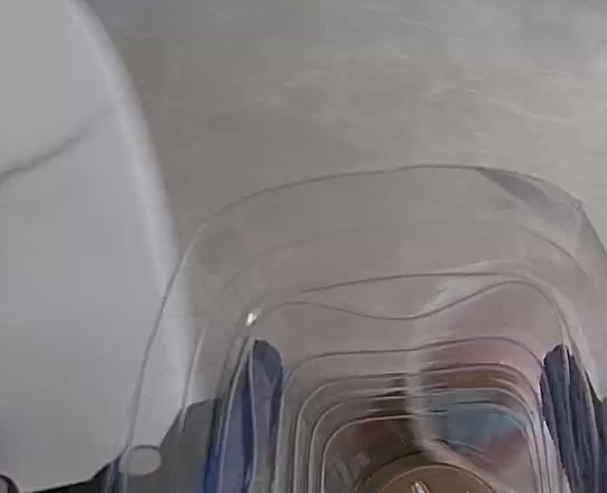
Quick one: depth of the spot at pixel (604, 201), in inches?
about 45.7 inches
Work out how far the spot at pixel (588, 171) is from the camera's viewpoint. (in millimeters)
about 1202 millimeters
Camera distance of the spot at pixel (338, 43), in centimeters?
about 141.8 centimeters
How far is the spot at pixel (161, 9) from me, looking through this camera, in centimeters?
about 152.0 centimeters
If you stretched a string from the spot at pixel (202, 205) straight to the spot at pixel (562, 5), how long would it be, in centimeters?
about 130.9 centimeters
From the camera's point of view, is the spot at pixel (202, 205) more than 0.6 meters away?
yes
